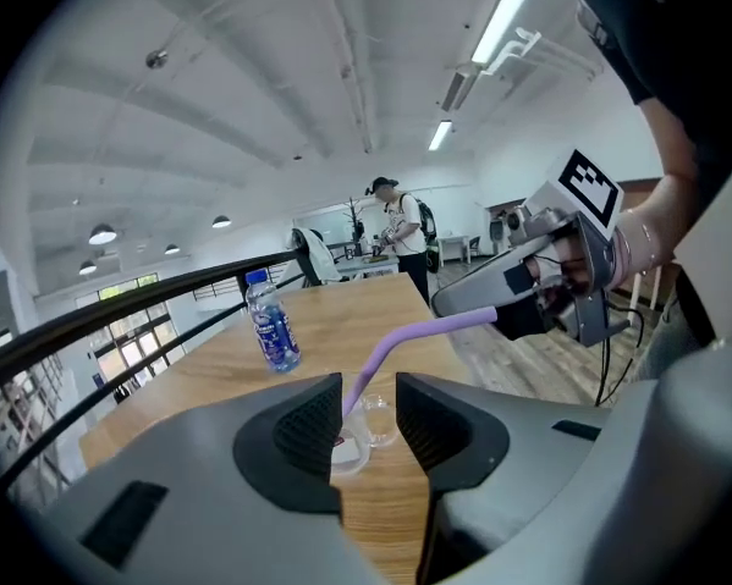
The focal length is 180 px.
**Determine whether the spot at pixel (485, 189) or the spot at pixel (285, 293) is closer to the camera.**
the spot at pixel (285, 293)

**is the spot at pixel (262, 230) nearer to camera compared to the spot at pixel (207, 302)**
yes

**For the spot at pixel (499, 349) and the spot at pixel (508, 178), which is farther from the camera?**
the spot at pixel (508, 178)

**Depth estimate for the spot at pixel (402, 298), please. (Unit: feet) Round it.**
about 2 feet

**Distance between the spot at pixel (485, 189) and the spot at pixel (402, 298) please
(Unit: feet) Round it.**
about 18 feet

